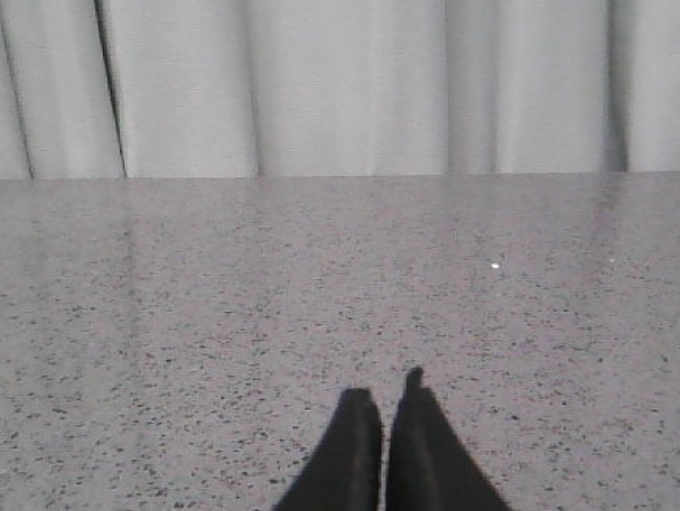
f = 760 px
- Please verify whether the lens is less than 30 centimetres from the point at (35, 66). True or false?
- false
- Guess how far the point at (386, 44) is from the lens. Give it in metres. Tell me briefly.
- Along the camera's viewing axis, the point at (386, 44) is 0.587 metres out.
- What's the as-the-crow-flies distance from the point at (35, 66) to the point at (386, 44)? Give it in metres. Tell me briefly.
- The Euclidean distance from the point at (35, 66) to the point at (386, 44) measures 0.273 metres.
